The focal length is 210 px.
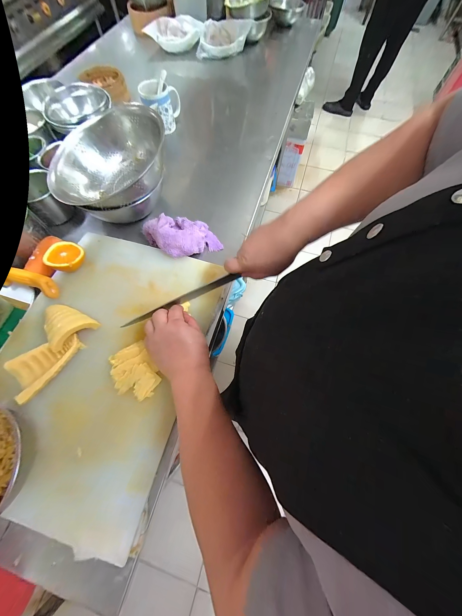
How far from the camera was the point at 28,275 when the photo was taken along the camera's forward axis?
404mm

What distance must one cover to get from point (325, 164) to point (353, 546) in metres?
2.52

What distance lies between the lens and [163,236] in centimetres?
44.6

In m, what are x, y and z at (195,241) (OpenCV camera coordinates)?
(-0.079, -0.146, 0.464)

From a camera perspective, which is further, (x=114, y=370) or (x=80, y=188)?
(x=80, y=188)

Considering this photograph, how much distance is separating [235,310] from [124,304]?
0.93 m

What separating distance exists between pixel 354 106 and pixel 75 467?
300.4cm

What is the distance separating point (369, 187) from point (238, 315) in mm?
1080

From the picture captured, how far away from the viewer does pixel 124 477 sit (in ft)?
1.06

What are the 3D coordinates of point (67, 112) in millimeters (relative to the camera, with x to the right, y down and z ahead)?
(-439, -524, 568)

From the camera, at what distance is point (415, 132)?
24.2 cm

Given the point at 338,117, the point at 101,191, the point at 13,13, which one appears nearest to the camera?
the point at 101,191

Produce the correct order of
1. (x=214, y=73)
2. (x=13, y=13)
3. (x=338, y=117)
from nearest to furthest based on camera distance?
(x=214, y=73) < (x=13, y=13) < (x=338, y=117)

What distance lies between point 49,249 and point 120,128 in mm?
314

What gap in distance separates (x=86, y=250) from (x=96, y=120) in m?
0.29

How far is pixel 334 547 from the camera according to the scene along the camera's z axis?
116 millimetres

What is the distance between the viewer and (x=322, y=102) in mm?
1931

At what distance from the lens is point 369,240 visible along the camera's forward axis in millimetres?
186

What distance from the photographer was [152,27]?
0.78m

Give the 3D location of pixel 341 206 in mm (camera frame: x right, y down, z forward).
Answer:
(145, -133, 278)

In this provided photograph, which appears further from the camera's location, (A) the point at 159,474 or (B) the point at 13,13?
(B) the point at 13,13

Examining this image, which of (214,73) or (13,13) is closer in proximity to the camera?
(214,73)

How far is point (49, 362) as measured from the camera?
14.20 inches
